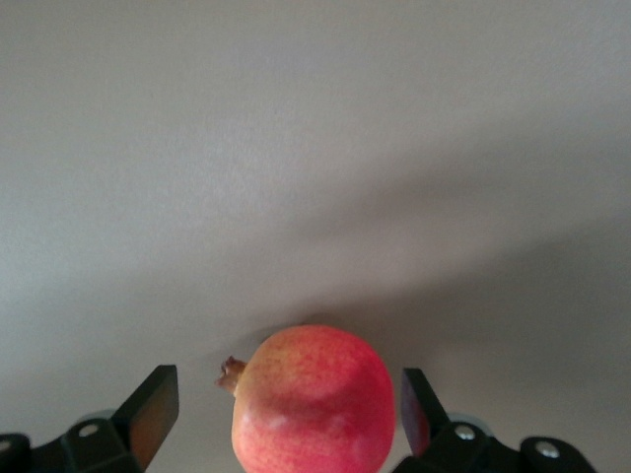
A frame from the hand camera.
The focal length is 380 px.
Which gripper-frame move puts the fingers right at the red fruit?
Answer:
Right: 0.9 cm, down: 0.2 cm, back: 1.1 cm
